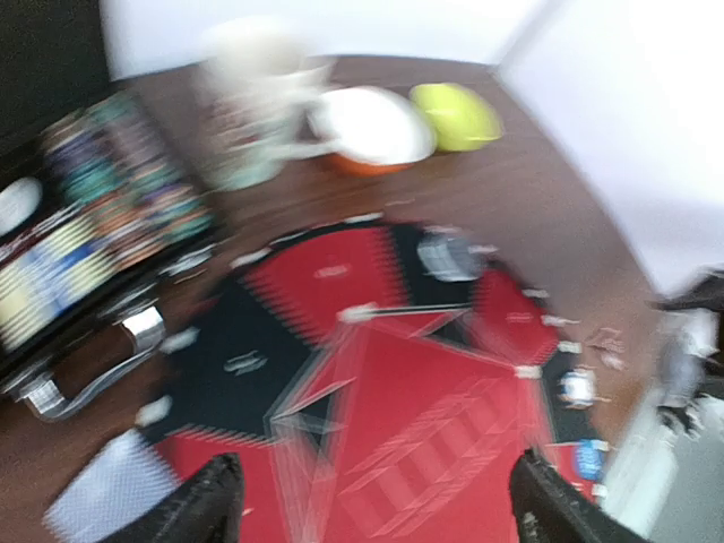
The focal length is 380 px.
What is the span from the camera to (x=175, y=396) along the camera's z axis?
9.53 inches

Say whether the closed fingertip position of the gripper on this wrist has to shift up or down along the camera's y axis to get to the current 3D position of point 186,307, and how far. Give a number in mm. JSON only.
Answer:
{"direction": "up", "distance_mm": 33}

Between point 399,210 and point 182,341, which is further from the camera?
point 399,210

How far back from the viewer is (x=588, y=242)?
22.09 inches

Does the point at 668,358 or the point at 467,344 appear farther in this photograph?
the point at 467,344

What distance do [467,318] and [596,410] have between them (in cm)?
22.7

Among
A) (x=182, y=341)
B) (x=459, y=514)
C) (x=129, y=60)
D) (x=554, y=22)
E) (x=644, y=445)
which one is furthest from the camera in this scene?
(x=554, y=22)

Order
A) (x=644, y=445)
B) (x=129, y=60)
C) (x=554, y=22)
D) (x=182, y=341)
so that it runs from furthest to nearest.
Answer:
1. (x=554, y=22)
2. (x=644, y=445)
3. (x=129, y=60)
4. (x=182, y=341)

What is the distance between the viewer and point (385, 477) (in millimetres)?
277

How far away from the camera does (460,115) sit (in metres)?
0.523

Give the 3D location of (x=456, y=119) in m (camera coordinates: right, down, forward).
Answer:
(0.124, -0.243, 0.523)

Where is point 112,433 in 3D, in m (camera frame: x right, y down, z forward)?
(-0.184, 0.107, 0.212)

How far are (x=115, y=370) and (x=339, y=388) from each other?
0.175 m

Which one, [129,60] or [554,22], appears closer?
[129,60]

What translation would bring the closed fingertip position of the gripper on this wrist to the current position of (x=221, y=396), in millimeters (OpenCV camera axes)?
(-112, 31, 163)

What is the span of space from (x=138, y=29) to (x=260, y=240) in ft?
1.005

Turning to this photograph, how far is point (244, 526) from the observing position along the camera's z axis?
0.221 m

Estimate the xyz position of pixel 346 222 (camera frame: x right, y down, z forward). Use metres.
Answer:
(-0.026, -0.060, 0.373)

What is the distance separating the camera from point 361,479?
0.887 feet

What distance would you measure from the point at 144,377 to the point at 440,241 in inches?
12.45

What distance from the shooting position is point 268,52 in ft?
0.932

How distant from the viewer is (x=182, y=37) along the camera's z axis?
362 mm

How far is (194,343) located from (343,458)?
14.4cm

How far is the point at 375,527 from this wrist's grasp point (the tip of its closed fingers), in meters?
0.213

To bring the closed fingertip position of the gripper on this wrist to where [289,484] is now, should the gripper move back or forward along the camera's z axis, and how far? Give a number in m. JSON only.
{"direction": "forward", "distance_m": 0.154}

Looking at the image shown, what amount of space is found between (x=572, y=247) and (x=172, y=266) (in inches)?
21.16

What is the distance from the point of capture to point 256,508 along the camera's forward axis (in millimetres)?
230
